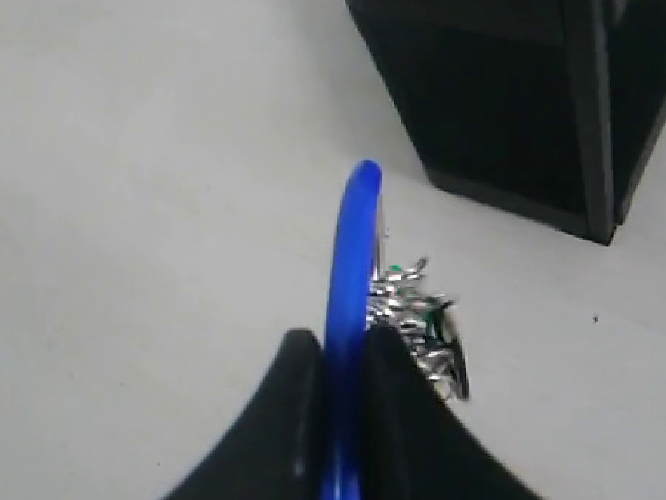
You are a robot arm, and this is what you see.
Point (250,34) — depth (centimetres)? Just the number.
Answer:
54.7
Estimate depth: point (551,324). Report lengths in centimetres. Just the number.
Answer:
37.6
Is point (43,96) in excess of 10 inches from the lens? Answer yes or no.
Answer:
yes
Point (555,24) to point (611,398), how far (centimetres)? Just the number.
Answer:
19.2
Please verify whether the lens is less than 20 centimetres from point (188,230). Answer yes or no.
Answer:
no
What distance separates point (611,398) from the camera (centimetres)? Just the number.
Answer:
35.2
